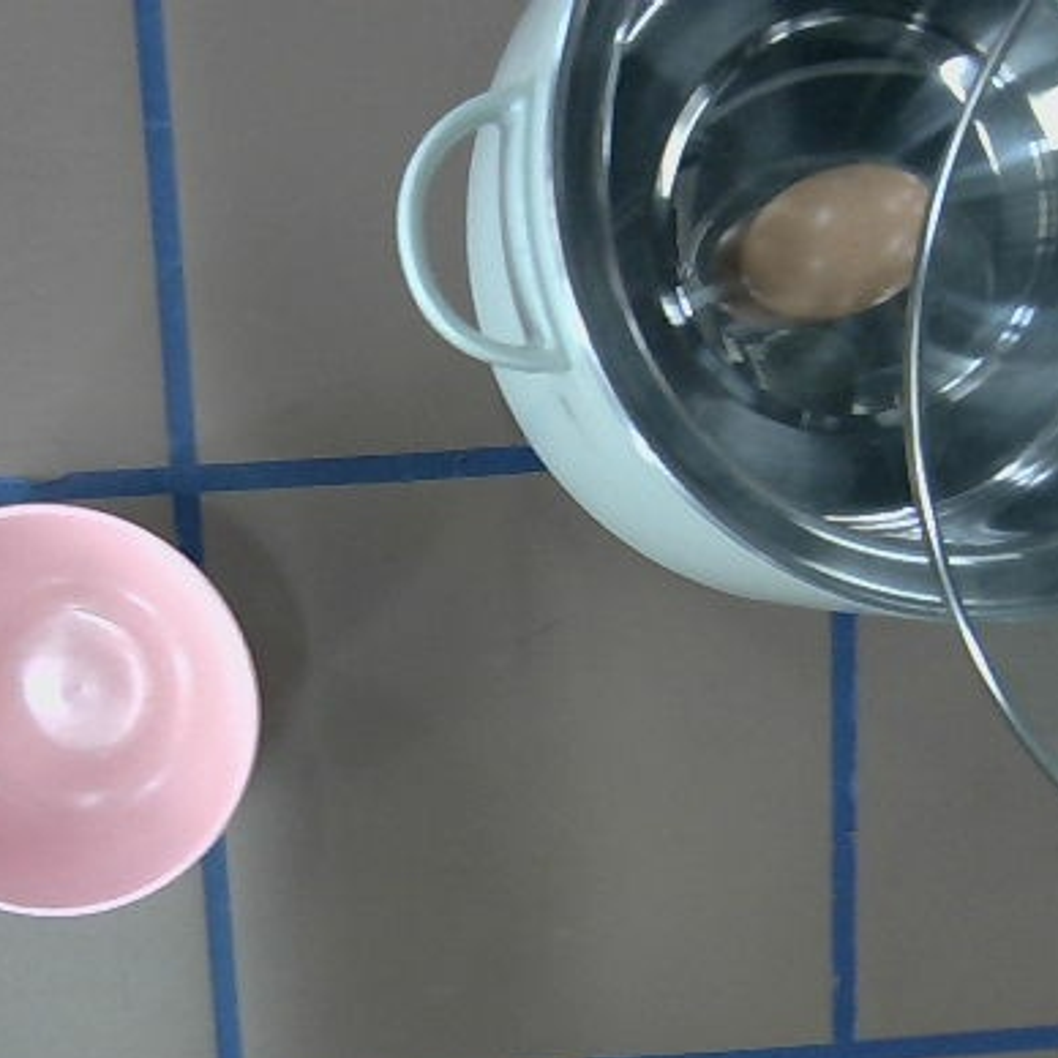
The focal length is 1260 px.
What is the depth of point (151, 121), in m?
0.431
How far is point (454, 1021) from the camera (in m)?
0.482
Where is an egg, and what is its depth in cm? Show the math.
Position in the image: (830, 252)
Endpoints: (737, 242), (920, 242)
Size in pixels = 920 - 737 = 183 px
True size ≈ 5.2 cm
Depth = focal length * true size / size in pixels = 1260 * 5.2 / 183 = 35.8 cm
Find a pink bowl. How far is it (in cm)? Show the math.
Position in the image: (47, 680)
Endpoints: (47, 505), (47, 914)
Size in pixels = 914 - 505 = 409 px
True size ≈ 13.2 cm
Depth = focal length * true size / size in pixels = 1260 * 13.2 / 409 = 40.7 cm
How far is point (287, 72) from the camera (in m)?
0.430
